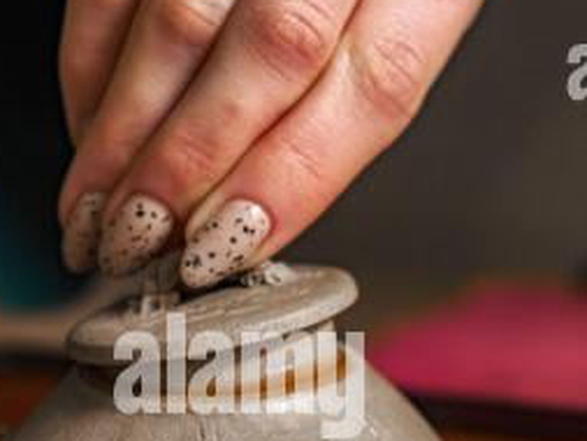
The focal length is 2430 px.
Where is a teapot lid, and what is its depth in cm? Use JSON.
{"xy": [214, 307], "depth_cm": 43.1}
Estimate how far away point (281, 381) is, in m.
0.429
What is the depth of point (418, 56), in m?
0.455
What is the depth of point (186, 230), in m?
0.440
